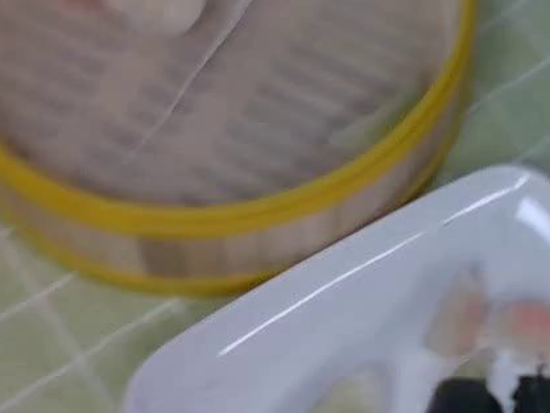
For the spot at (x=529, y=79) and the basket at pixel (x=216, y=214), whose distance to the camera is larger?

The spot at (x=529, y=79).

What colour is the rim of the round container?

Yellow

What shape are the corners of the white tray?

Rounded

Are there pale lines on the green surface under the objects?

Yes, the green surface has pale lines across it.

